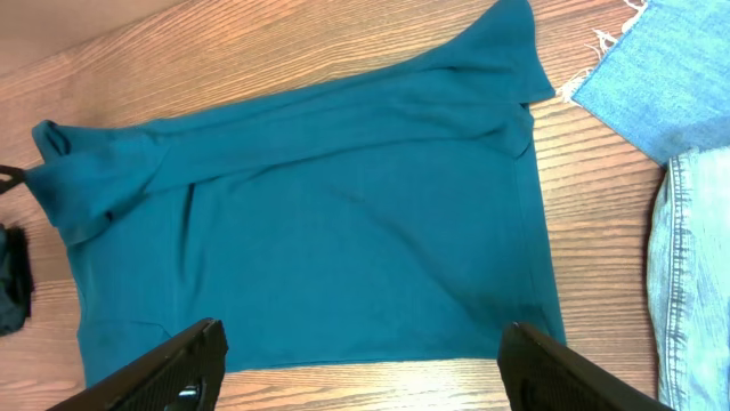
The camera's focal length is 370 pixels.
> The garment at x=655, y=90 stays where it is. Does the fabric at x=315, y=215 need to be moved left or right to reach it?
right
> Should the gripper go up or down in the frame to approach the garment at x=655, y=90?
up
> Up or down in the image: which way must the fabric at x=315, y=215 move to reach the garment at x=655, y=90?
up
